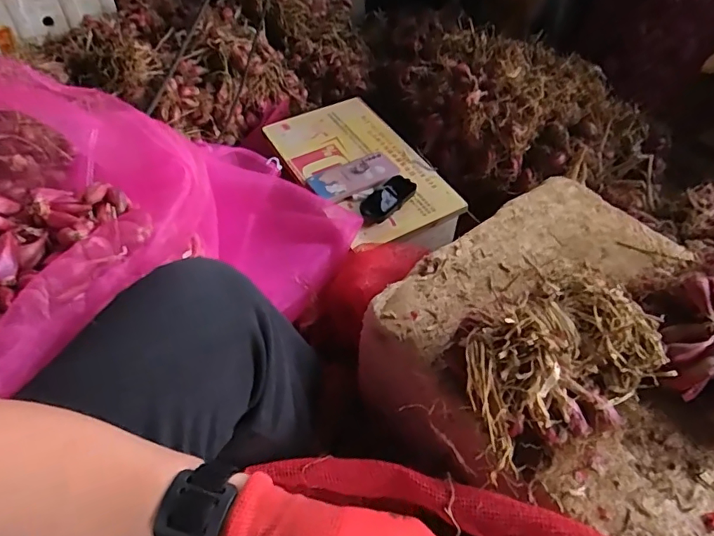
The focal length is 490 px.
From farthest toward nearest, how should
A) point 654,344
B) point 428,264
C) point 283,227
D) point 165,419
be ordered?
1. point 283,227
2. point 428,264
3. point 654,344
4. point 165,419

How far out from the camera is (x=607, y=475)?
47.1 cm

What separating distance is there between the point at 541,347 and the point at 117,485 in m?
0.35

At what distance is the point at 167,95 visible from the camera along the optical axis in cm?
98.6

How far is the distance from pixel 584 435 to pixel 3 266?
22.08 inches

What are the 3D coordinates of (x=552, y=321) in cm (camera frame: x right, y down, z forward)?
(18.4, 5.0, 46.0)

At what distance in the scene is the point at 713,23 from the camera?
1.25m

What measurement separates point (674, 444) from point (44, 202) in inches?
26.95

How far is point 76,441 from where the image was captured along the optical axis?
0.922 ft

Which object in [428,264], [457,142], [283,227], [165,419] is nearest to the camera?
[165,419]

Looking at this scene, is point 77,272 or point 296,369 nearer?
point 77,272

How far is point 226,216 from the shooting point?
33.21 inches

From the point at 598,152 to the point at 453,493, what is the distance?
0.81 m

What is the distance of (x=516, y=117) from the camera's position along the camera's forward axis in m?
0.94

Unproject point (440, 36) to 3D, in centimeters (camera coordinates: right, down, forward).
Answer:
(21.9, -60.4, 127.8)

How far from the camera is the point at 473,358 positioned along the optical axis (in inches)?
18.31

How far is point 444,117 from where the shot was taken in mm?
1007

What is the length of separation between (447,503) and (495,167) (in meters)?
0.70

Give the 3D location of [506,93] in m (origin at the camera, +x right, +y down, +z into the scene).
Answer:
(0.295, -0.345, 0.966)

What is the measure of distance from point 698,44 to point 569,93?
52.0 centimetres

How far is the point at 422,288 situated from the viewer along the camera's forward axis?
23.95 inches

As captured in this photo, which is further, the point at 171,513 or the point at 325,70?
the point at 325,70

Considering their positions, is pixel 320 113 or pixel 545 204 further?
pixel 320 113
